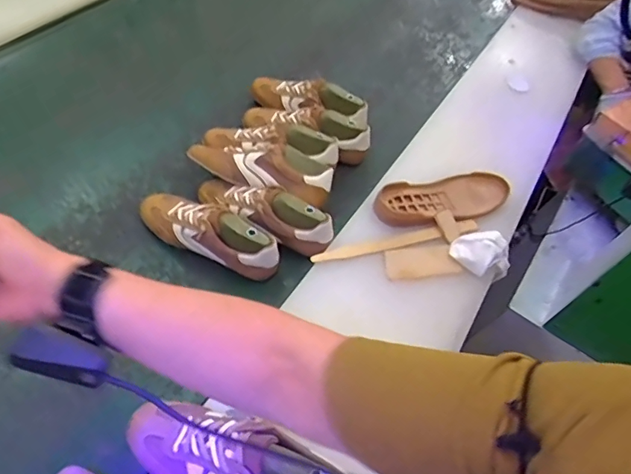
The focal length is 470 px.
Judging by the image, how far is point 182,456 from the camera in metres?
0.501

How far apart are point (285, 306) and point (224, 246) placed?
0.445 ft

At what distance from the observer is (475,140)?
4.454ft

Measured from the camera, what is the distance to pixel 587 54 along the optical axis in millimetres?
1199

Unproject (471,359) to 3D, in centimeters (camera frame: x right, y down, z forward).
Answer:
(9.5, 7.5, 29.3)

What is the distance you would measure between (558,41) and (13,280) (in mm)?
1337

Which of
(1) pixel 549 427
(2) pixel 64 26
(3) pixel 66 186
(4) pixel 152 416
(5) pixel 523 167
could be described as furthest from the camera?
(5) pixel 523 167

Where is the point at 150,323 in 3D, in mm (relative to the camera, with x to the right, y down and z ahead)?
(-126, 66, 353)

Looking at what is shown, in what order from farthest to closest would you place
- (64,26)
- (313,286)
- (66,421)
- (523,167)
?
(523,167), (64,26), (313,286), (66,421)

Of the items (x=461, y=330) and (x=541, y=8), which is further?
(x=541, y=8)

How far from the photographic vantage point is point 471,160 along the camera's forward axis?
56.74 inches

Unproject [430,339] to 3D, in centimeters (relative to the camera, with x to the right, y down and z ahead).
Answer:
(17.0, 15.2, 70.8)

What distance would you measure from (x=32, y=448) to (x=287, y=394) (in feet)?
1.401

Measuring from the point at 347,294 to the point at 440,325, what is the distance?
0.486 ft

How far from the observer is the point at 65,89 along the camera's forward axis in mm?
1030

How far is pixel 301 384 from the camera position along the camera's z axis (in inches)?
13.27

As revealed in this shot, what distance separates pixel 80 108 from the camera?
39.52 inches

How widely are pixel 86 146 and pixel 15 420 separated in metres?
0.534

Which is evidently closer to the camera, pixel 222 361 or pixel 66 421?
pixel 222 361

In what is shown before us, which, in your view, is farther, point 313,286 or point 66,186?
point 66,186

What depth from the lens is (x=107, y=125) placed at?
3.220 feet

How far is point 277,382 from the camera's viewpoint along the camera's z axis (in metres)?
0.340

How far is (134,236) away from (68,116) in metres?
0.387
